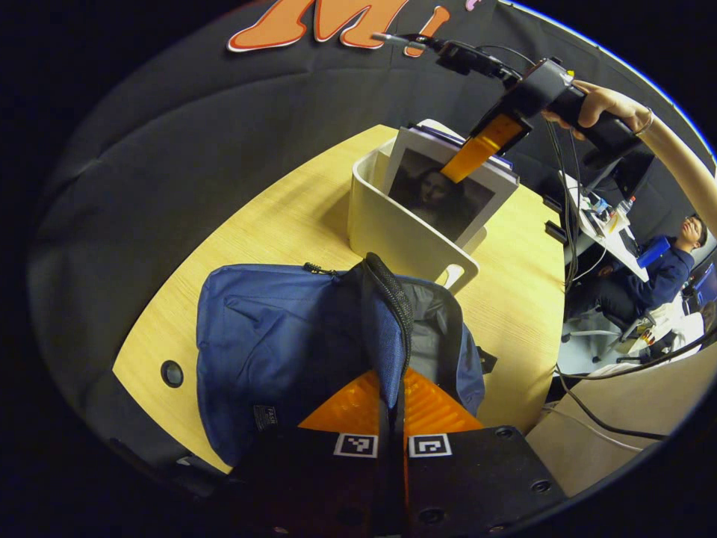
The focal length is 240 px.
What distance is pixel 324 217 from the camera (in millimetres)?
490

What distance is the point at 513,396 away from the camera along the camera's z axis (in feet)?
1.035

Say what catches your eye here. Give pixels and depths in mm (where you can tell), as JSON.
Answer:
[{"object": "portrait cover", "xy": [441, 198], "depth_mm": 261}, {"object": "blue schoolbag", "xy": [265, 336], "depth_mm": 282}, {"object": "white bookshelf box", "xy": [393, 232], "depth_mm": 342}, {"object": "person", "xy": [660, 269]}, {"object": "wooden table", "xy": [280, 217], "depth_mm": 478}]

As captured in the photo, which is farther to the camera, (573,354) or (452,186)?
(573,354)

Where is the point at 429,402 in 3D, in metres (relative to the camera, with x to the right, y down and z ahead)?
(0.032, 0.071, 0.092)

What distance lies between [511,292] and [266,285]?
47.2 centimetres

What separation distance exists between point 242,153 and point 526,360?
2.323ft

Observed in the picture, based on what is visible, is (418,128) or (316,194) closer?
(418,128)

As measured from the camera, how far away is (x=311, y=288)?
0.320m

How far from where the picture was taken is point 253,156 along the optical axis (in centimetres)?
39.4

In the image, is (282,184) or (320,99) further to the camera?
(282,184)

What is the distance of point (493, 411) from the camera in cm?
30.1

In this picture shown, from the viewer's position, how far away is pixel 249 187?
45.3cm

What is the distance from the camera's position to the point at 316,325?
306 mm

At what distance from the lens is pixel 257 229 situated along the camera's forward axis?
0.455m

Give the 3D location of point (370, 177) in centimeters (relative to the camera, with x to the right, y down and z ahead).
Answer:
(1.8, -17.7, 38.0)

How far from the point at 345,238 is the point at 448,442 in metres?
0.435

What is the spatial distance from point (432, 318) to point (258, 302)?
255mm
